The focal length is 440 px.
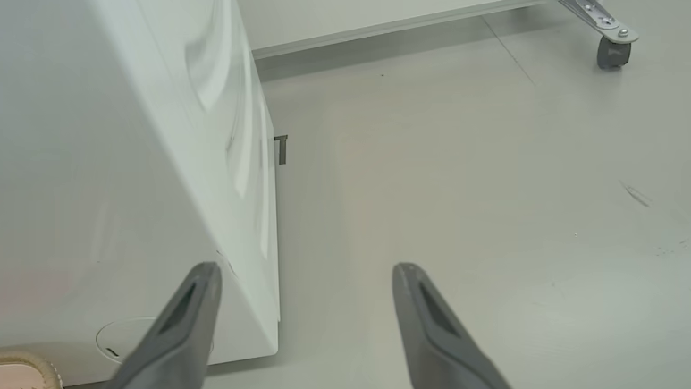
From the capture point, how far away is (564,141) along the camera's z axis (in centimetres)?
68.7

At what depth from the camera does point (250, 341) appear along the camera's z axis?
1.341 ft

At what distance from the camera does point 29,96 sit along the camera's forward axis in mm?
224

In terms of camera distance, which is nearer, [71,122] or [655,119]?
[71,122]

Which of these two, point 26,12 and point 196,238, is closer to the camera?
point 26,12

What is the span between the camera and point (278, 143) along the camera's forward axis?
785 millimetres

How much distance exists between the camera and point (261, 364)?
45.7 cm

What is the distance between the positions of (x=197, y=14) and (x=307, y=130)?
41.1 cm

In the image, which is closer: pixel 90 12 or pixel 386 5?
pixel 90 12

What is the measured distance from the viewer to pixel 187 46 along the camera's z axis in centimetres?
34.1

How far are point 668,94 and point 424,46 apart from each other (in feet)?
1.39

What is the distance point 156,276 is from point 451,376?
301mm

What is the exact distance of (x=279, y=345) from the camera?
474 mm

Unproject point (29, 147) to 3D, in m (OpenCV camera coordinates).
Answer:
(-0.185, -0.030, 0.241)

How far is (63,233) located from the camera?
11.19 inches

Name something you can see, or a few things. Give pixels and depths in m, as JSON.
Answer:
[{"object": "floor", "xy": [567, 226], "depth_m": 0.566}, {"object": "washer", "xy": [74, 138], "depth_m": 0.243}]

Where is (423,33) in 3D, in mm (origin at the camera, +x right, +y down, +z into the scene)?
(154, -331, 1005)

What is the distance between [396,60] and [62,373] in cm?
79.8
